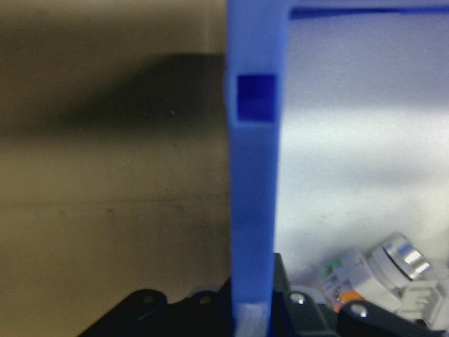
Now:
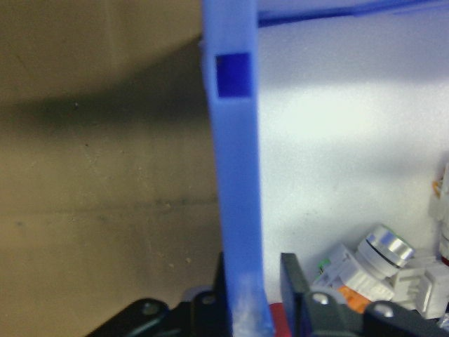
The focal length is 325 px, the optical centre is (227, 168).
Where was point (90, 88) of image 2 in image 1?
[185, 98]
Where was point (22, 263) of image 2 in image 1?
[110, 244]
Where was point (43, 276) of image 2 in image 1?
[126, 255]
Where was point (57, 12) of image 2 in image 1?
[166, 38]
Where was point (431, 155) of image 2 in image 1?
out of view
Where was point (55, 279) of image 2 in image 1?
[135, 258]
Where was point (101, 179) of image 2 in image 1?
[184, 173]
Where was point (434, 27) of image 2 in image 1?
out of view
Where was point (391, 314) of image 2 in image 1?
on the gripper
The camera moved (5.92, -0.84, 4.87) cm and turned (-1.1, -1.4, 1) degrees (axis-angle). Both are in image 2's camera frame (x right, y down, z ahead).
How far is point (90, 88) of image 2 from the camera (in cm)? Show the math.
Same point in image 1: (185, 98)
Lens distortion: small
Corrected for the turn = (185, 98) rotated by (1.1, 1.4, -1) degrees = (192, 92)
Parallax in x = 192 − 90 = 102 px
Pixels from centre = 192 − 227 = -35 px
Depth = (focal length × move right − pixels from centre × move ahead) ÷ parallax = (325 × 5.92 − (-35) × 4.87) ÷ 102 = (1924 − (-170.45)) ÷ 102 = 2094.45 ÷ 102 = 20.5 cm
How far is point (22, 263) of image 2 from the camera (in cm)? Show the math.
Same point in image 1: (110, 244)
Lens distortion: small
Corrected for the turn = (110, 244) rotated by (1.1, 1.4, -1) degrees = (121, 239)
Parallax in x = 121 − 22 = 99 px
Pixels from centre = 121 − 227 = -106 px
Depth = (focal length × move right − pixels from centre × move ahead) ÷ parallax = (325 × 5.92 − (-106) × 4.87) ÷ 99 = (1924 − (-516.22)) ÷ 99 = 2440.22 ÷ 99 = 24.6 cm
